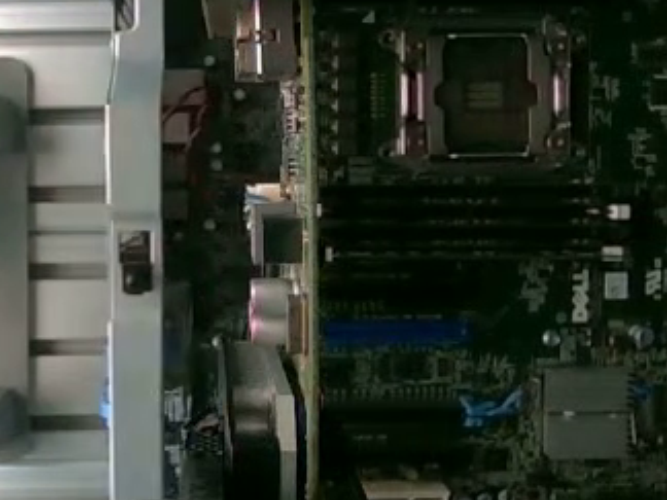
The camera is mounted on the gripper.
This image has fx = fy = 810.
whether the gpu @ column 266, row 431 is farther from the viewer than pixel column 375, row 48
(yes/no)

No

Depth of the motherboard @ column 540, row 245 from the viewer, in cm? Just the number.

41.7

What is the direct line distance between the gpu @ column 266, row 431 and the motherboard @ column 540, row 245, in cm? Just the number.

30.5

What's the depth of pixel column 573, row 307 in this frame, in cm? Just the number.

42.5

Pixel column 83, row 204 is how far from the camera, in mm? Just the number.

406

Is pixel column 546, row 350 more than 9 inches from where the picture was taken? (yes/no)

Yes

